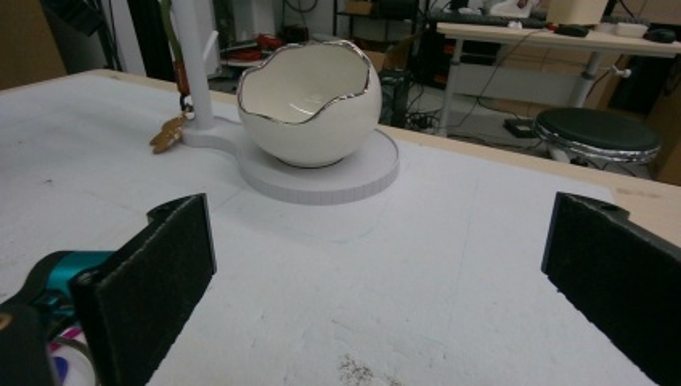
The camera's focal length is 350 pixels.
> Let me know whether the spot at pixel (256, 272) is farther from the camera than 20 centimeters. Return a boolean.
True
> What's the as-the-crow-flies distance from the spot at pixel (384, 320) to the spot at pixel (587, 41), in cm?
The distance is about 145.6 centimeters.
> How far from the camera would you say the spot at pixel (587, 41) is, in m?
The spot at pixel (587, 41) sits about 1.225 meters away.
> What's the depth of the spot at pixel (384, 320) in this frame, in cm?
About 21.1 centimeters.
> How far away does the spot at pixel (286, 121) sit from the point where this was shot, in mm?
360 millimeters, roughly.
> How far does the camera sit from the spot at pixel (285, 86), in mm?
Around 363 millimeters.
